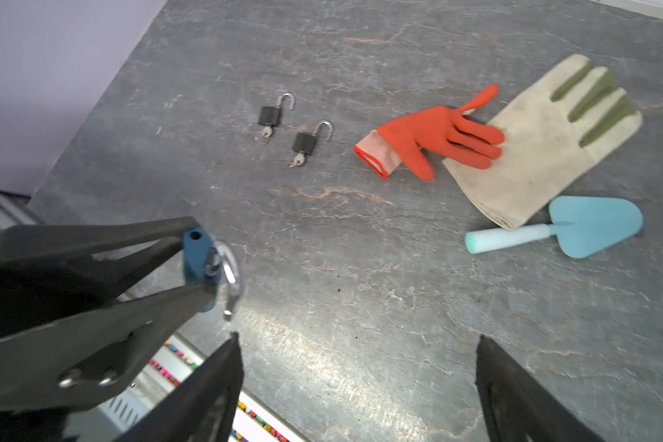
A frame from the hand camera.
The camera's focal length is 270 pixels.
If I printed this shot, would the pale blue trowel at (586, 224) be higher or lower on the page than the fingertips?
Higher.
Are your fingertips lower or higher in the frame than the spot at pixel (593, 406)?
Higher.
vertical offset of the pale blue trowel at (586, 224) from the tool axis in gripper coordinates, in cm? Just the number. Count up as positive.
-8.6
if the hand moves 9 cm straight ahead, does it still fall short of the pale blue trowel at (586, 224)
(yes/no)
Yes.
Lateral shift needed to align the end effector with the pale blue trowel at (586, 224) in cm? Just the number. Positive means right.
28.2
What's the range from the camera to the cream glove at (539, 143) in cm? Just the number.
36.3
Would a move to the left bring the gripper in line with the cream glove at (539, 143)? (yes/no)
No.
